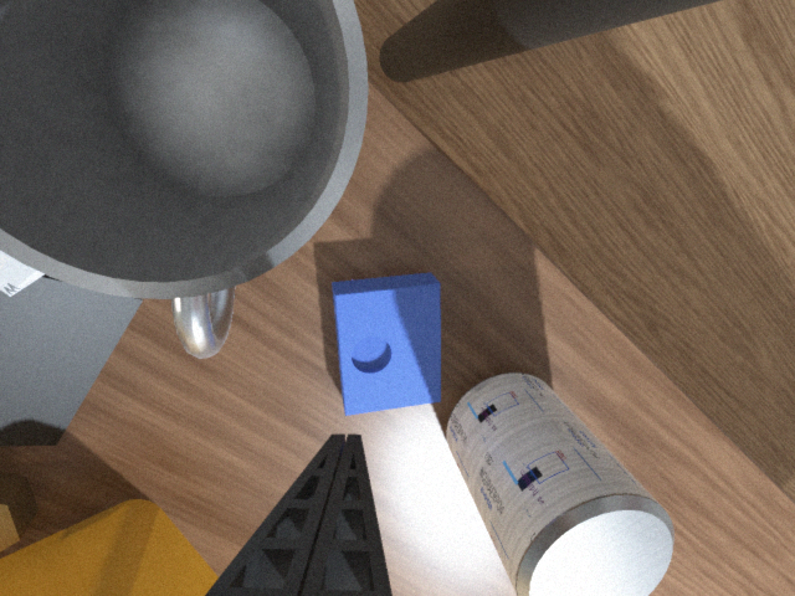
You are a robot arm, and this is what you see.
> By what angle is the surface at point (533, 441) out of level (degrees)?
90 degrees
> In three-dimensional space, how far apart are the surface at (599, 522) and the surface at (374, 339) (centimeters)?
12.9 centimeters
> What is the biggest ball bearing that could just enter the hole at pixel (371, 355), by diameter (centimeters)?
2.1 centimeters
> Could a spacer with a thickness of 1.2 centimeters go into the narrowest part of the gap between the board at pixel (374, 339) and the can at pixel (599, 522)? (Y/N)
Y
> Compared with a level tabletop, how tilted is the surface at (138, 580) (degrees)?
90 degrees
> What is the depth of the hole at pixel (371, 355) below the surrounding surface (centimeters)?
0.4 centimeters
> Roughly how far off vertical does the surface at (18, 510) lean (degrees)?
0 degrees
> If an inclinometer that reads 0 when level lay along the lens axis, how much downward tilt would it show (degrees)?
66 degrees
